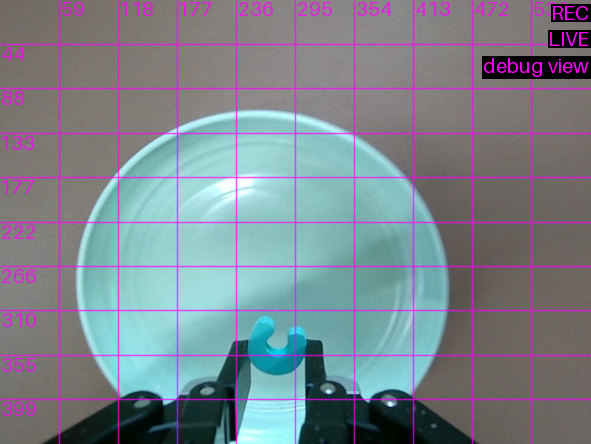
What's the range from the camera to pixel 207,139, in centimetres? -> roughly 18.2 cm
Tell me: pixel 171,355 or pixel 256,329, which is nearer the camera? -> pixel 256,329
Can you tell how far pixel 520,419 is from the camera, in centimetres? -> roughly 22.5 cm
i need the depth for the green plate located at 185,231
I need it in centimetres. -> roughly 20.3 cm
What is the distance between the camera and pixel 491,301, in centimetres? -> roughly 21.2 cm
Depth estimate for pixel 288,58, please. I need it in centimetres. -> roughly 19.1 cm
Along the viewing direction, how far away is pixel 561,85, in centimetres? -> roughly 19.0 cm
